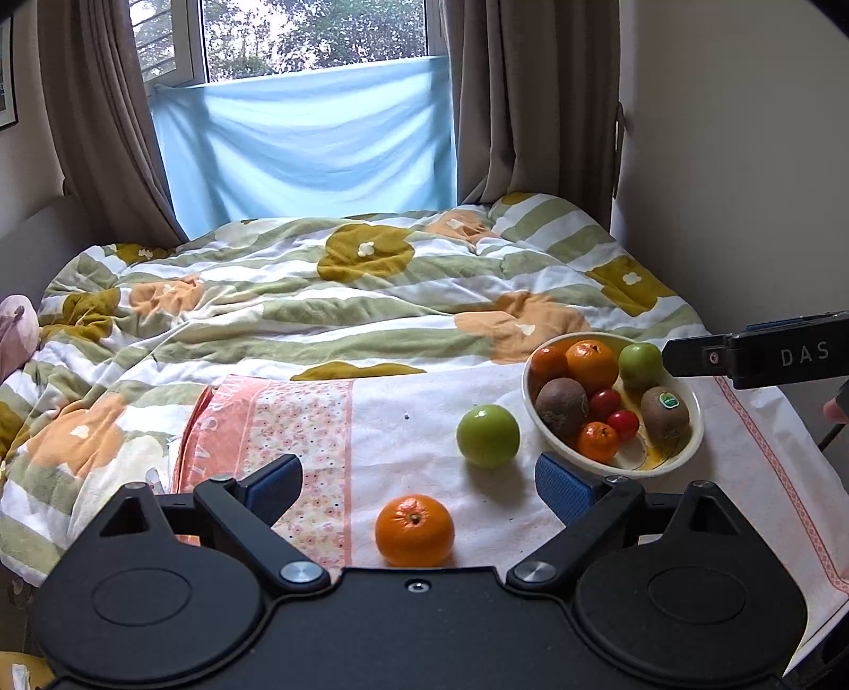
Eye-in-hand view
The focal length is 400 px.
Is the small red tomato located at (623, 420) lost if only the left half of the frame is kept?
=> Yes
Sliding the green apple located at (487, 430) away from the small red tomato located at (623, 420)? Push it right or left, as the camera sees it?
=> Left
